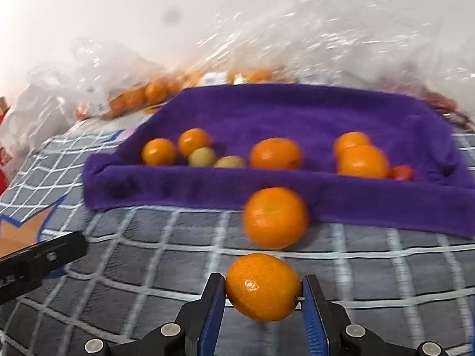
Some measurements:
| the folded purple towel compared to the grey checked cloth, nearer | grey checked cloth |
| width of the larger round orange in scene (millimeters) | 43 |
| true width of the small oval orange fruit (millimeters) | 33 |
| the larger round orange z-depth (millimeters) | 156 |
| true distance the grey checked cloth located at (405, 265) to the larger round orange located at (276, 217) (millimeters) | 94 |
